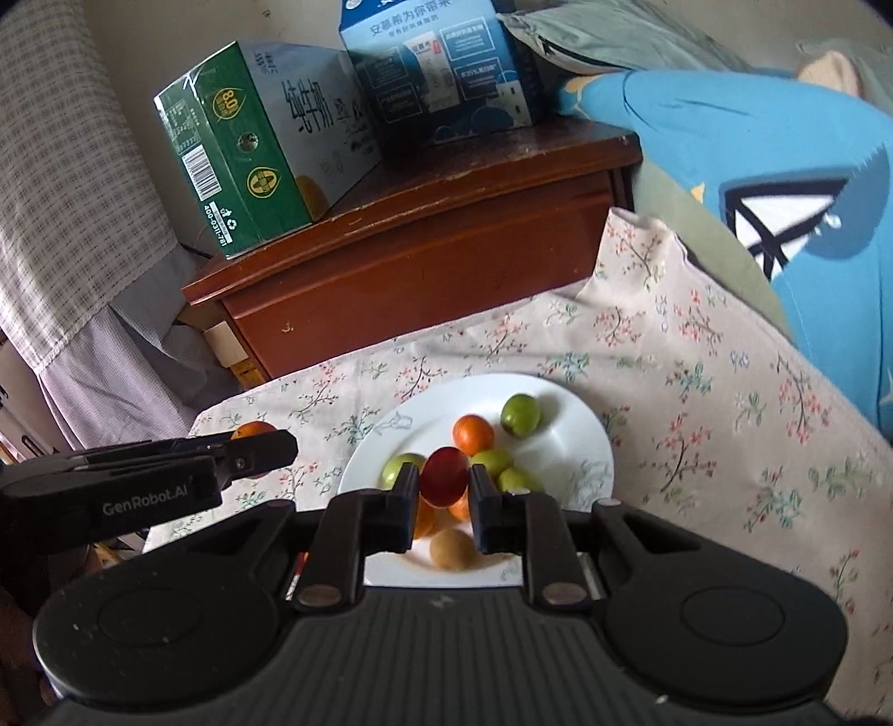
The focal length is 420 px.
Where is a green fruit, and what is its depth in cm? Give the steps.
Position in the image: (521, 415)
Opposite edges: (507, 433), (534, 397)
Span in the image = √((534 - 507)² + (433 - 397)²) = 45 px
Actual span ≈ 3.3 cm
Distance = focal length · actual span / span in the image = 420 · 3.3 / 45 = 30.8 cm
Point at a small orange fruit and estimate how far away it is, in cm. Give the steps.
Position in the image: (472, 434)
Opposite edges: (453, 441), (491, 426)
Span in the image = √((491 - 453)² + (441 - 426)²) = 41 px
Actual span ≈ 3.1 cm
Distance = focal length · actual span / span in the image = 420 · 3.1 / 41 = 31.8 cm
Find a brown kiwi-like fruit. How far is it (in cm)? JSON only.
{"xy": [452, 549], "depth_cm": 23.6}
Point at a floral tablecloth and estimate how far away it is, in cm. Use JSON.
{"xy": [698, 402], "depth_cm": 27.7}
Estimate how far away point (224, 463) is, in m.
0.15
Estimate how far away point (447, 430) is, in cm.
34.1
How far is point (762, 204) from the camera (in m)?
0.17
